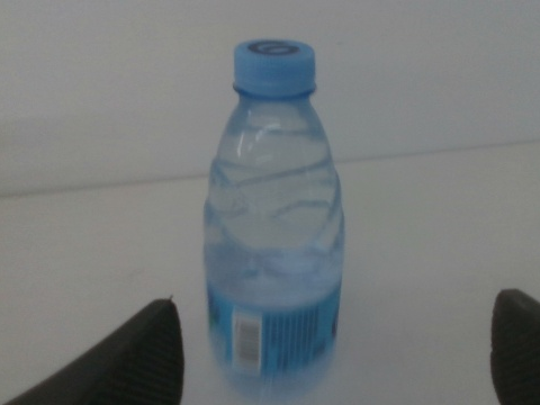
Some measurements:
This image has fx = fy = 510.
- fingertip-to-bottle lateral offset: Left: 3 centimeters.
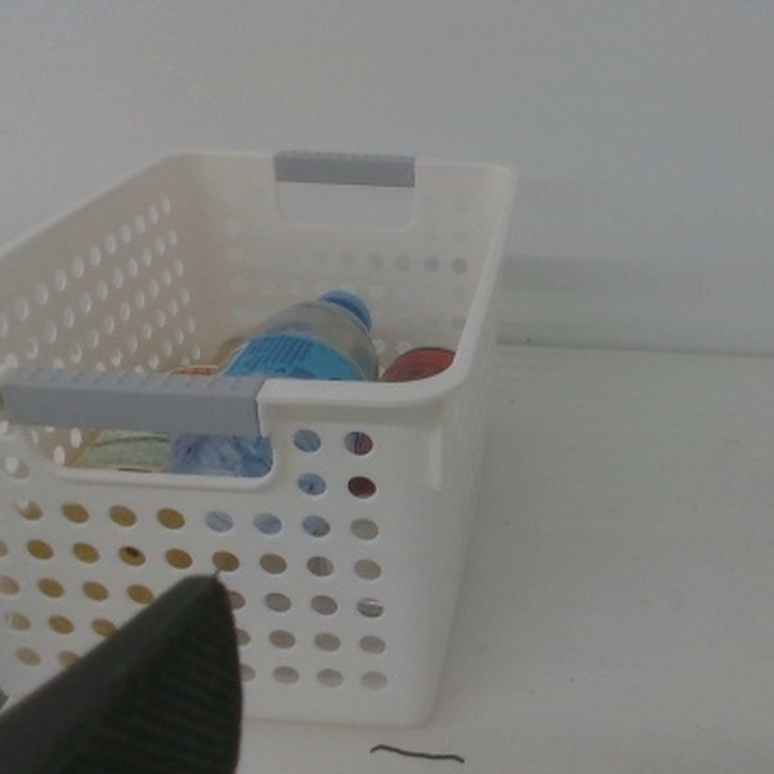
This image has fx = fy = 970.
- fingertip-to-bottle at (310,345) lateral offset: Left: 8 centimeters.
